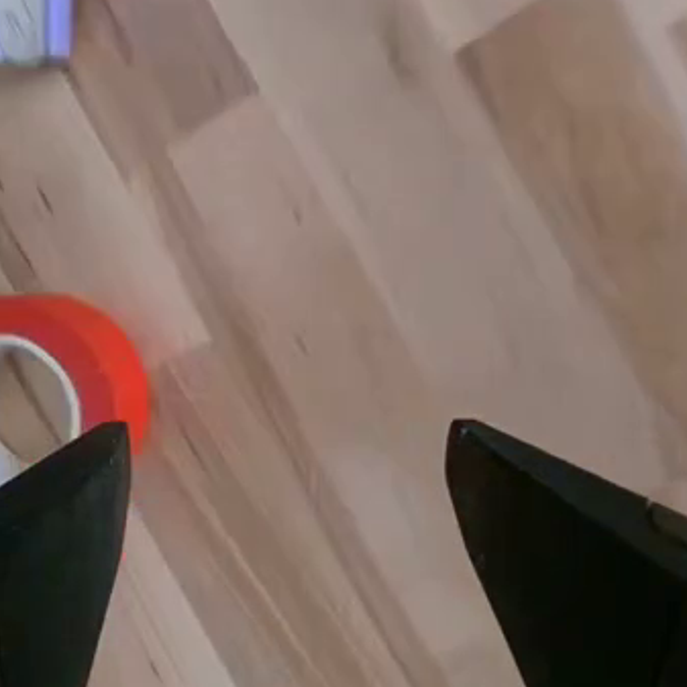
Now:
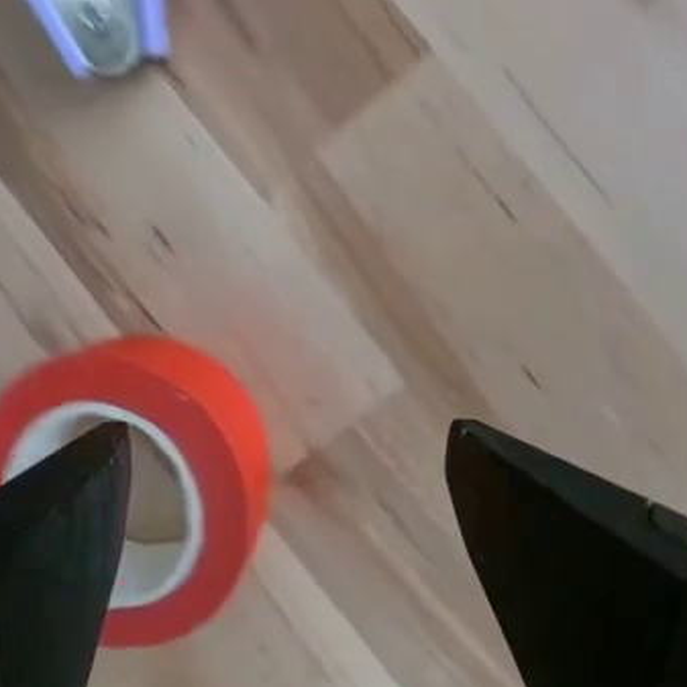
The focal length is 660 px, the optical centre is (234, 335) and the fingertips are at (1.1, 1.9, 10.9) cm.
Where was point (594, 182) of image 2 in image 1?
[359, 202]
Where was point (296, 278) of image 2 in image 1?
[140, 243]
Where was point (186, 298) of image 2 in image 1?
[56, 248]
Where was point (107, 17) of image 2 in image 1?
[24, 24]
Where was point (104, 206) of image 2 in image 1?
[5, 168]
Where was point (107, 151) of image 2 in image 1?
[14, 127]
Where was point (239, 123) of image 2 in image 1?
[114, 120]
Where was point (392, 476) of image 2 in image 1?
[191, 408]
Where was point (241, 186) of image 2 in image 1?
[109, 168]
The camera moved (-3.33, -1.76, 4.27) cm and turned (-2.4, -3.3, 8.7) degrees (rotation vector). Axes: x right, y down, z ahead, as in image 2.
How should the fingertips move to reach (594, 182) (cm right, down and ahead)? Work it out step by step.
In image 1: (359, 202)
Lens distortion: small
Without the rotation = (359, 202) rotated by (2.4, 3.3, -8.7) degrees = (376, 151)
Shift in x = 376 − 594 = -218 px
Pixels from centre = 376 − 234 = 142 px
Depth = (focal length × move right − pixels from centre × move ahead) ÷ shift = (660 × (-3.33) − 142 × 4.27) ÷ (-218) = (-2197.8 − 606.34) ÷ (-218) = -2804.14 ÷ (-218) = 12.9 cm
Right of the camera = (x − centre x) × depth ÷ focal length = (594 − 234) × 12.9 ÷ 660 = 7.0 cm
Down from the camera = (y − centre y) × depth ÷ focal length = (182 − 335) × 12.9 ÷ 660 = -3.0 cm
Offset = (right, down, depth) − fingertips = (7.0, -3.0, 12.9) − (1.1, 1.9, 10.9) = (5.9, -4.9, 2.0) cm
Is that point where the fingertips would close? no
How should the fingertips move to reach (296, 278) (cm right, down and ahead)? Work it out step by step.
In image 1: (140, 243)
Lens distortion: small
Without the rotation = (140, 243) rotated by (2.4, 3.3, -8.7) degrees = (163, 228)
Shift in x = 163 − 296 = -133 px
Pixels from centre = 163 − 234 = -71 px
Depth = (focal length × move right − pixels from centre × move ahead) ÷ shift = (660 × (-3.33) − (-71) × 4.27) ÷ (-133) = (-2197.8 − (-303.17)) ÷ (-133) = -1894.63 ÷ (-133) = 14.2 cm
Right of the camera = (x − centre x) × depth ÷ focal length = (296 − 234) × 14.2 ÷ 660 = 1.3 cm
Down from the camera = (y − centre y) × depth ÷ focal length = (278 − 335) × 14.2 ÷ 660 = -1.2 cm
Offset = (right, down, depth) − fingertips = (1.3, -1.2, 14.2) − (1.1, 1.9, 10.9) = (0.2, -3.1, 3.3) cm
Is that point where the fingertips would close? no
